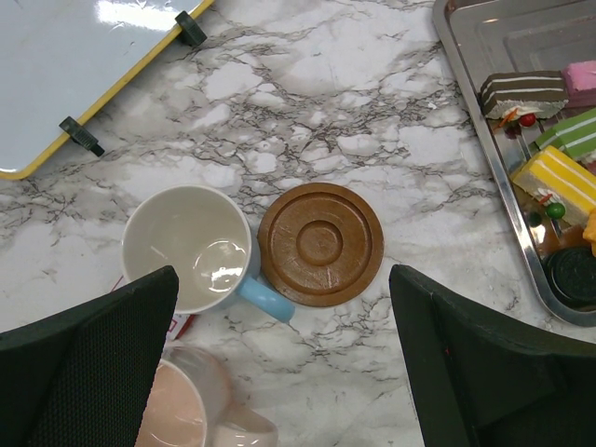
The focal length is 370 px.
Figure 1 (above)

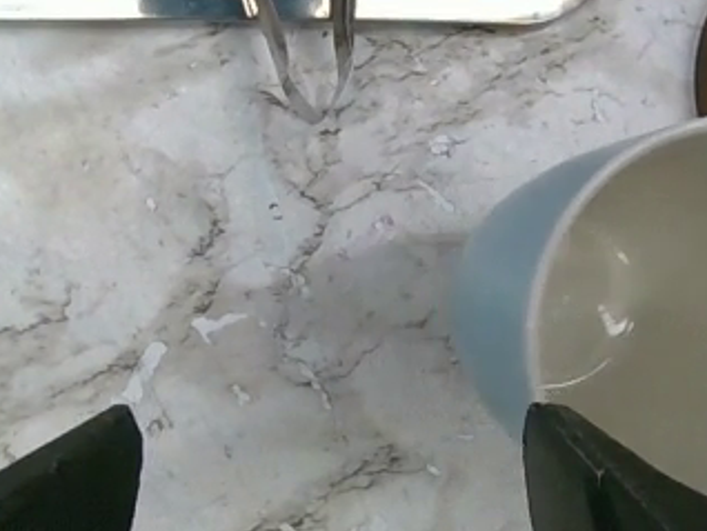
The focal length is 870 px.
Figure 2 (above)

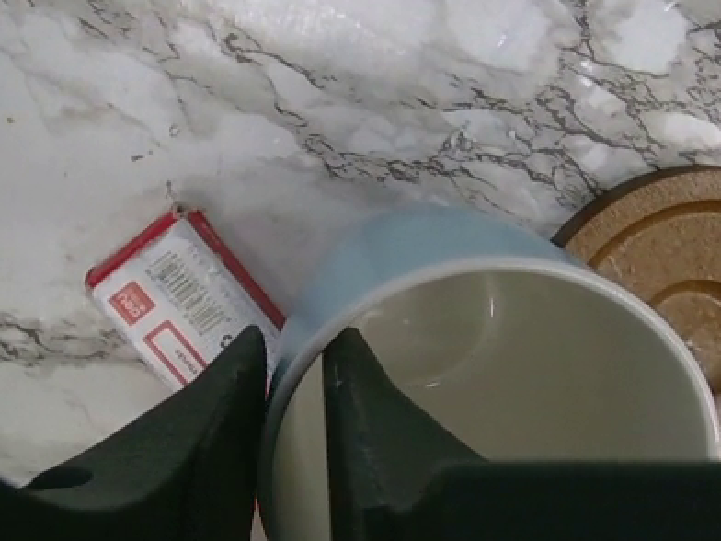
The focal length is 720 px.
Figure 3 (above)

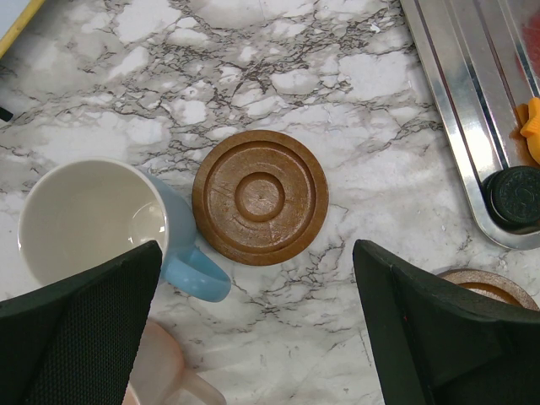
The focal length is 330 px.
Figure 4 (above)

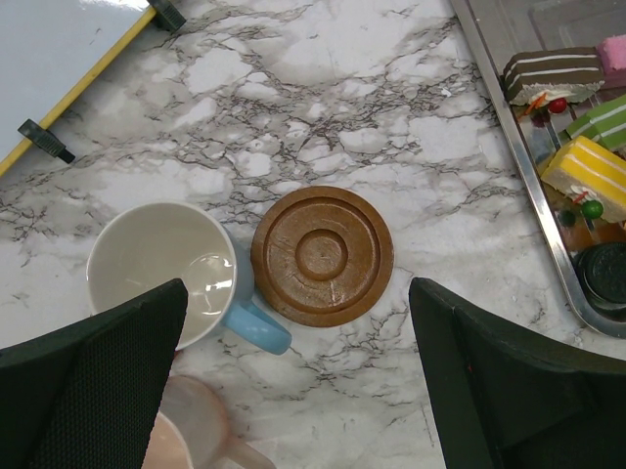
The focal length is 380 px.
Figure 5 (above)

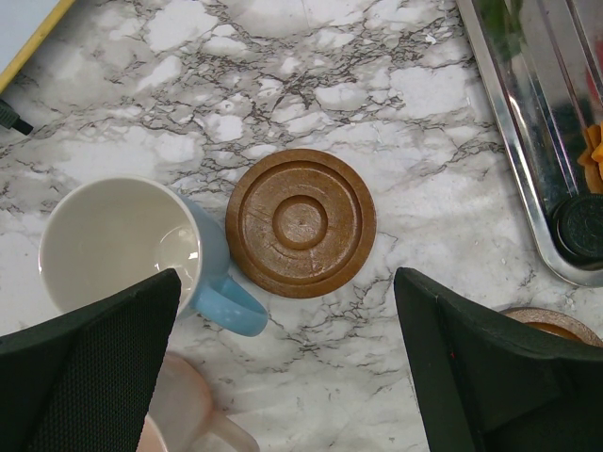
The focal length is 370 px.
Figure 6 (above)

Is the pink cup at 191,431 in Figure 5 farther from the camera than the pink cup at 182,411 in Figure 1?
No.
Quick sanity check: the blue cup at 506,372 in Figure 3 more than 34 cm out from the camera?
No.
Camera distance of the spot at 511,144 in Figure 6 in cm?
Roughly 27.0 cm.
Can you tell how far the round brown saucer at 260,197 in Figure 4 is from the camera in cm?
Roughly 26.9 cm.
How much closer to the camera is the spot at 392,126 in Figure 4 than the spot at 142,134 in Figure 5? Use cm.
5.5 cm.
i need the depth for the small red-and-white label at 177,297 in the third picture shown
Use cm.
Roughly 20.6 cm.
